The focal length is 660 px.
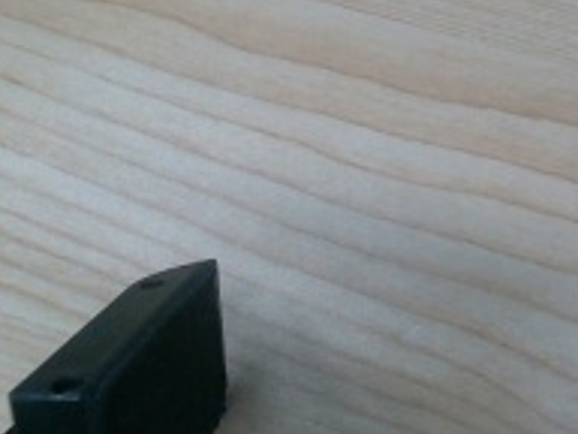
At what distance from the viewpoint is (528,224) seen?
113 millimetres

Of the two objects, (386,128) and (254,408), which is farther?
(386,128)

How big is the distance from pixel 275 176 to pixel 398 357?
0.043 meters

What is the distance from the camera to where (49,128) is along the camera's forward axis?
0.460ft

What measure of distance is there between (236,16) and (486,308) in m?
0.087

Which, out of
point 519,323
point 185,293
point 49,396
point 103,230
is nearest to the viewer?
point 49,396

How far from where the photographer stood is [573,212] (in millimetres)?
113

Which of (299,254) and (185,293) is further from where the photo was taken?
(299,254)

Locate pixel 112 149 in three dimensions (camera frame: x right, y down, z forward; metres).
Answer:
(-0.033, -0.013, 0.135)

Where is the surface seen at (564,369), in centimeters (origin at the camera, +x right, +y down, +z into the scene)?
(4.4, 2.4, 9.8)

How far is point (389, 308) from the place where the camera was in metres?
0.108

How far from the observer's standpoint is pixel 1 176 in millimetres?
135

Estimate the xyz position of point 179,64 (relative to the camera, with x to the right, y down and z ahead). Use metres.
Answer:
(-0.022, -0.031, 0.146)

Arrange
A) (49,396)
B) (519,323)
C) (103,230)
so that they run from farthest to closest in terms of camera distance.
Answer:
(103,230) → (519,323) → (49,396)

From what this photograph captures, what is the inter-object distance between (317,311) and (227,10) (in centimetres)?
7.7

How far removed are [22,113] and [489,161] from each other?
93 millimetres

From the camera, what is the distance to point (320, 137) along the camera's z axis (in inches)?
5.13

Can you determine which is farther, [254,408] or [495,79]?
[495,79]

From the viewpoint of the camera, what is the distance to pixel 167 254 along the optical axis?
120 mm

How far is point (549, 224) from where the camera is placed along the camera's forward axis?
11.3 centimetres

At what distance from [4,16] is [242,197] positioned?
75 mm

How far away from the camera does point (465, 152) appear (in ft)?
0.406
